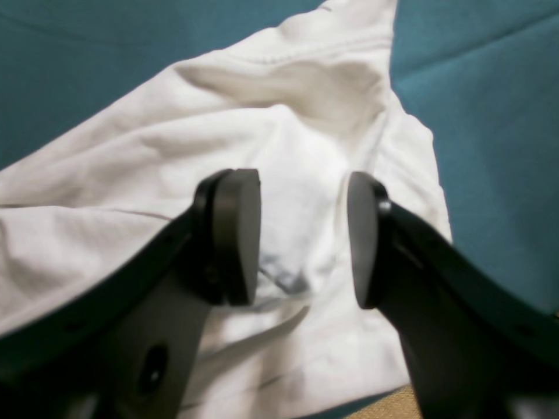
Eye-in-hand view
measured depth of the spot at pixel 316,199	155 mm
the spot at pixel 516,317 depth estimate	53 mm
distance camera to the shirt at pixel 288,128	165 mm
range to the spot at pixel 134,77	195 mm
range to the spot at pixel 276,375	144 mm
camera-to-spot at pixel 325,209 distance	156 mm
camera-to-spot at pixel 379,390 distance	136 mm
